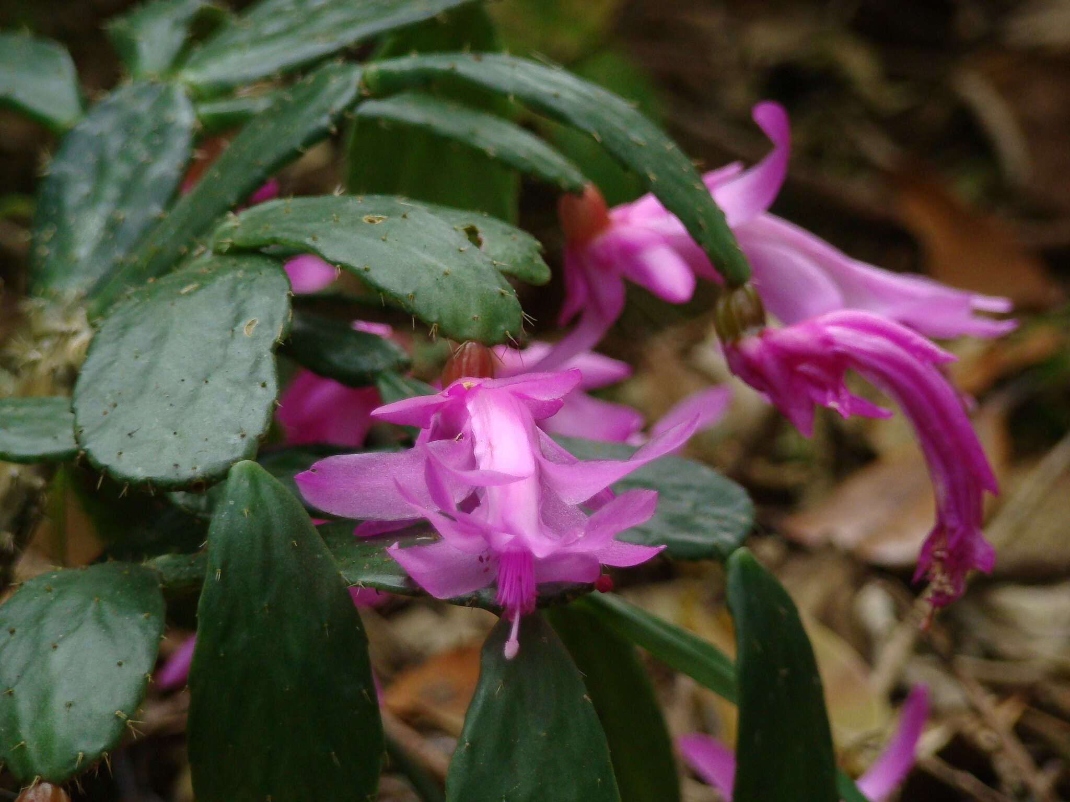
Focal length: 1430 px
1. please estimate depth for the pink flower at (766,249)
~19.2 centimeters
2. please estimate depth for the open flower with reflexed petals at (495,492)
~14.2 centimeters
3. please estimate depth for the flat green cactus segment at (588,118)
~17.4 centimeters
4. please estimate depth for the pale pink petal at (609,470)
~14.3 centimeters
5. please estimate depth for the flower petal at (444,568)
~14.2 centimeters
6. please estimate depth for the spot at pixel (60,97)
~22.1 centimeters
